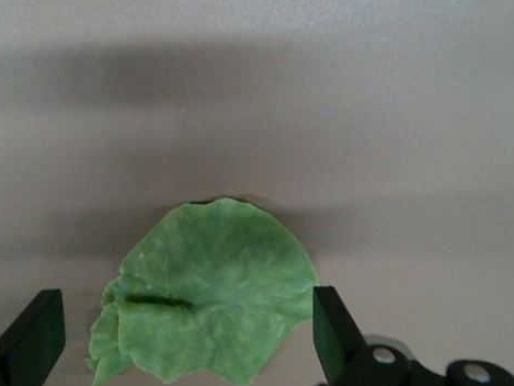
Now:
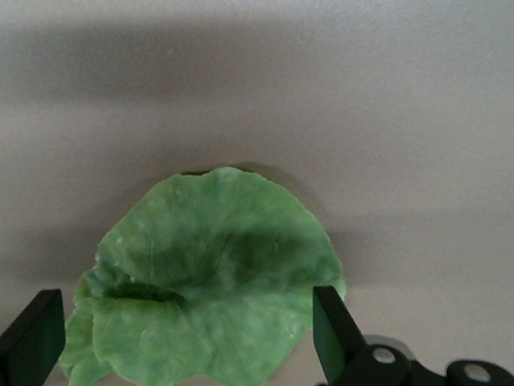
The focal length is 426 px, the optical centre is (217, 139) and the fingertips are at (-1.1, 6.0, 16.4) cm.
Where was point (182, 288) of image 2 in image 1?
[190, 295]
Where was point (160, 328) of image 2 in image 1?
[172, 327]
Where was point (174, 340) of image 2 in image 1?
[183, 337]
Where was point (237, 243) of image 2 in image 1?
[234, 259]
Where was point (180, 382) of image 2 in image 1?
[186, 373]
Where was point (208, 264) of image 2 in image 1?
[210, 275]
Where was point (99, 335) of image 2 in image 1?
[123, 332]
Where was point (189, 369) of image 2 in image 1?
[194, 362]
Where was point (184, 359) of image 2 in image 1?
[191, 353]
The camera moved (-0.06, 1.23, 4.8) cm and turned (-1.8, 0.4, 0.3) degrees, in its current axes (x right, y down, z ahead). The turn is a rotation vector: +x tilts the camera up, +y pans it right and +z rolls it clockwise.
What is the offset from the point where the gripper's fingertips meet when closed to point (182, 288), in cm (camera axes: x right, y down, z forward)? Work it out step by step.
Same point in image 1: (190, 295)
Lens distortion: small
Without the rotation = (190, 295) rotated by (1.8, -0.4, -0.3) degrees = (188, 280)
Disparity in y = 280 - 288 = -8 px, too small to triangulate
Depth: about 18.7 cm
Right of the camera = (x - centre x) * depth / focal length = (182 - 217) * 18.7 / 426 = -1.5 cm
Down from the camera = (y - centre y) * depth / focal length = (288 - 139) * 18.7 / 426 = 6.5 cm
Offset = (right, down, depth) - fingertips = (-1.5, 6.5, 18.7) - (-1.1, 6.0, 16.4) = (-0.4, 0.5, 2.3) cm
If I closed now, would that point be between the fingertips? no
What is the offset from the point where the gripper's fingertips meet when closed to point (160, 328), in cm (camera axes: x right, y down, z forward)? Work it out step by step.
Same point in image 1: (172, 327)
Lens distortion: small
Without the rotation = (172, 327) rotated by (1.8, -0.4, -0.3) degrees = (171, 312)
Disparity in y = 312 - 328 = -16 px
Pixels from centre = 312 - 139 = 173 px
Depth = (focal length * move down - pixels from centre * move ahead) / disparity = (426 * 1.23 - 173 * 4.8) / (-16) = (523.98 - 830.4) / (-16) = -306.42 / (-16) = 19.2 cm
Right of the camera = (x - centre x) * depth / focal length = (160 - 217) * 19.2 / 426 = -2.6 cm
Down from the camera = (y - centre y) * depth / focal length = (328 - 139) * 19.2 / 426 = 8.5 cm
Offset = (right, down, depth) - fingertips = (-2.6, 8.5, 19.2) - (-1.1, 6.0, 16.4) = (-1.5, 2.5, 2.8) cm
If I closed now, would that point be between the fingertips? no
